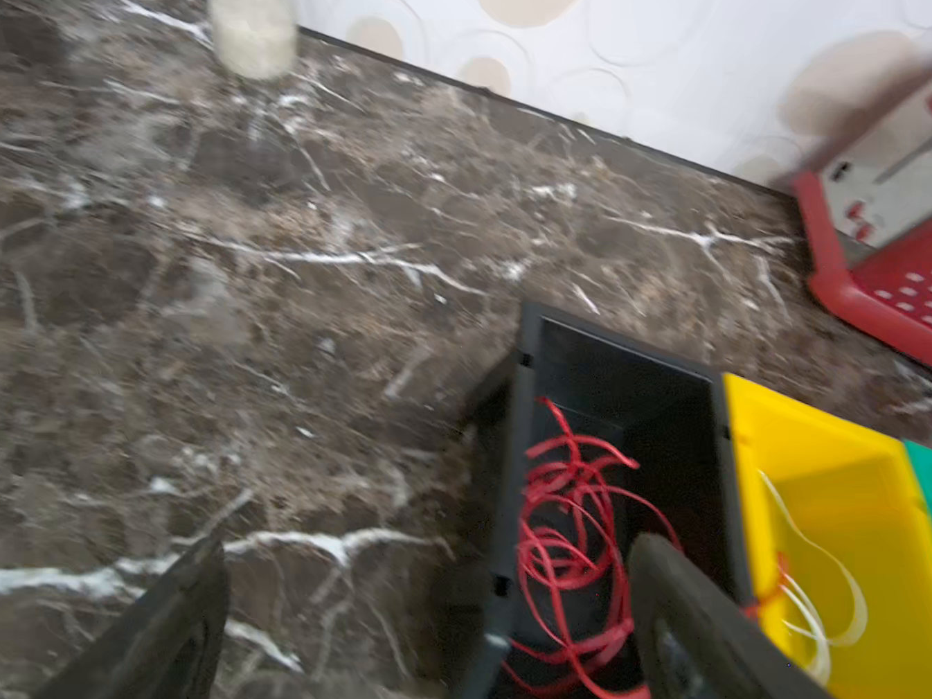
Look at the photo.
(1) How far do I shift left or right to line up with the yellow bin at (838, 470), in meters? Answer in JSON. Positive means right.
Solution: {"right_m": 0.247}
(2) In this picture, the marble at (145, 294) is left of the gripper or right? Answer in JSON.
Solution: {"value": "left"}
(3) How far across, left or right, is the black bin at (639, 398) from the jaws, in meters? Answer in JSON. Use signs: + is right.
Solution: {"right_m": 0.121}
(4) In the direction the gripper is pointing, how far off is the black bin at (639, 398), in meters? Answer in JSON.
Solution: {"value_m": 0.154}
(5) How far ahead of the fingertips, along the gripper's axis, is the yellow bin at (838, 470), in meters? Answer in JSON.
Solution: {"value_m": 0.144}
